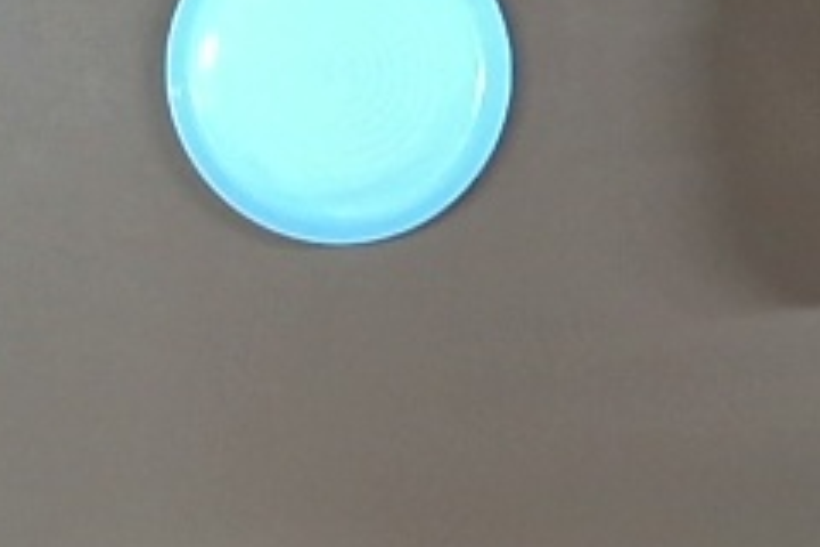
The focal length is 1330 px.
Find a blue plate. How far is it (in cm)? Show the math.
Pixel: (339, 73)
Opposite edges: (165, 71), (510, 71)
Apparent size = 510 - 165 = 345 px
Actual size ≈ 18.6 cm
Depth = focal length · actual size / apparent size = 1330 · 18.6 / 345 = 71.7 cm
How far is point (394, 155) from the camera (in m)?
0.731
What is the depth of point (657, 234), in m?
0.759
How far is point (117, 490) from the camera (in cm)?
73.6
